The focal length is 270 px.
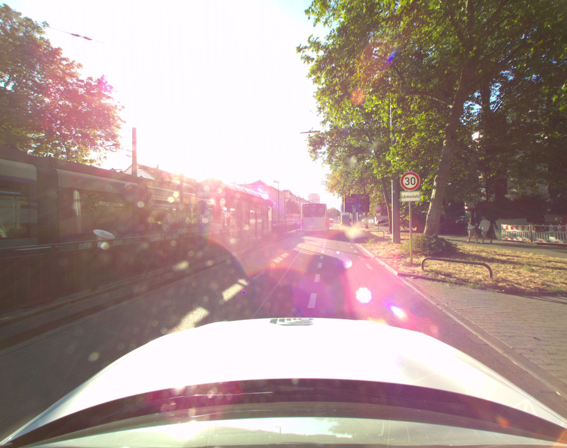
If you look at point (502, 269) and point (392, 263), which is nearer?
point (502, 269)

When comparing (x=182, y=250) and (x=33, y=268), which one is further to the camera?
(x=182, y=250)

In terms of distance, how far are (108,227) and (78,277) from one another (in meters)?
4.41

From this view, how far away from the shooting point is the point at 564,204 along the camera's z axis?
1734 cm

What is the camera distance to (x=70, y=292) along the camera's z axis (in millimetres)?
4592

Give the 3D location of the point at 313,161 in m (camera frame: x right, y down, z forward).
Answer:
(2.79, -5.62, 23.98)

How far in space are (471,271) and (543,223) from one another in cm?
1559

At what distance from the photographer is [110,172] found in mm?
8958

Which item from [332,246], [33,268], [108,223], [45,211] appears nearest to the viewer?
[33,268]

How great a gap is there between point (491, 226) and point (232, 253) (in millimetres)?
15295

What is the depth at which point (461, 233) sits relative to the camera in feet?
81.9

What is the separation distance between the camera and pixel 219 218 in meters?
16.8

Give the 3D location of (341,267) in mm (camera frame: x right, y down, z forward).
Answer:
(1870, 1361, 8509)

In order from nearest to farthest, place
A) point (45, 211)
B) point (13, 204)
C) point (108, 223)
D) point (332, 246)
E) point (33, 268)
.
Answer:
point (33, 268) → point (13, 204) → point (45, 211) → point (108, 223) → point (332, 246)

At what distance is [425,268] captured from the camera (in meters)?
7.23

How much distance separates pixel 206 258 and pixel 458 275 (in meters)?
7.37

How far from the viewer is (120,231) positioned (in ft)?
29.8

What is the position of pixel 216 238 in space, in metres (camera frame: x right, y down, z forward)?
(-2.54, 0.54, 10.26)

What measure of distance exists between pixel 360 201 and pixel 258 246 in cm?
3030

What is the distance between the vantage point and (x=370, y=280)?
264 inches

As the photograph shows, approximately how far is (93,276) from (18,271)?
4.14ft

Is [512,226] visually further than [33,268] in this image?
Yes

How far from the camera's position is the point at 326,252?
12.4 metres
